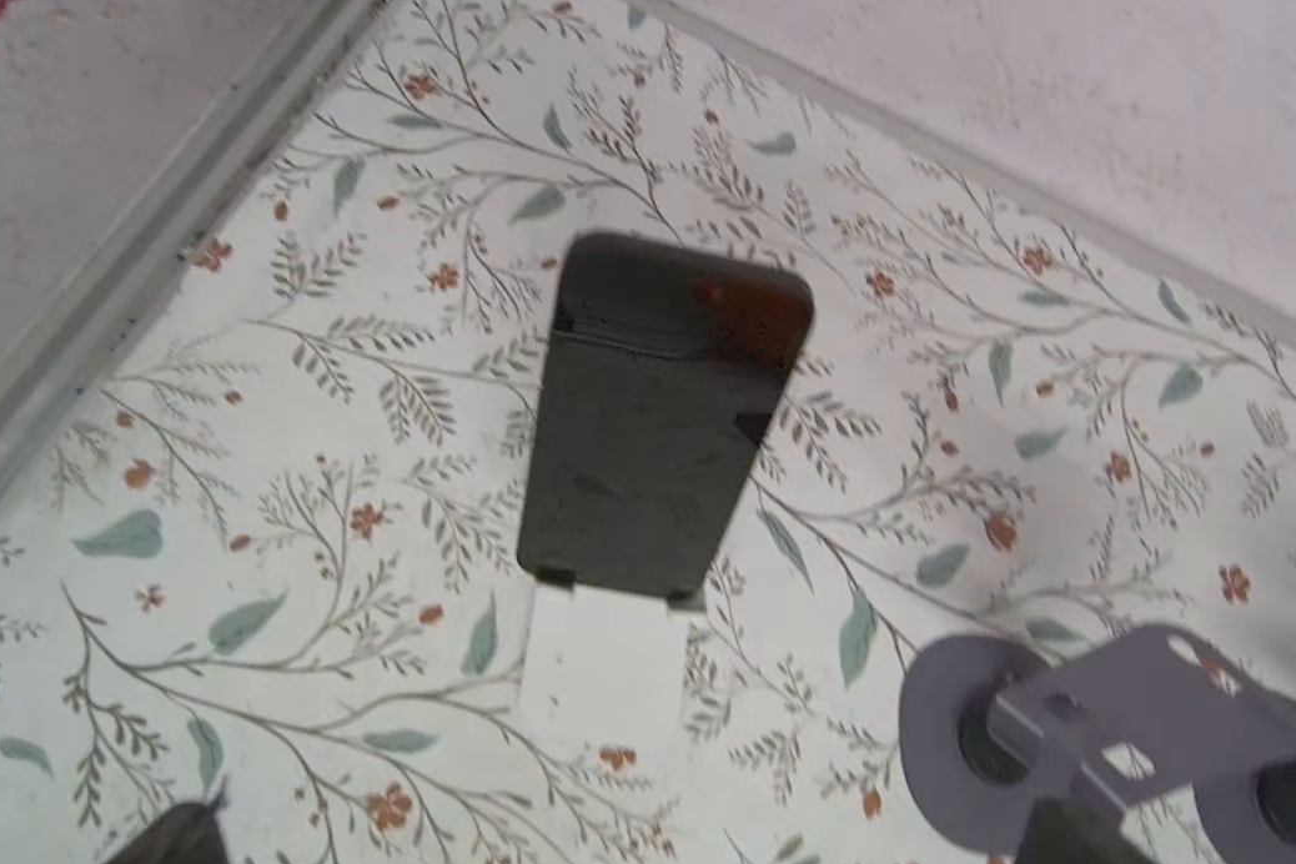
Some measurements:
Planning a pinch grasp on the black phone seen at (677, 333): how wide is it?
2.7 inches

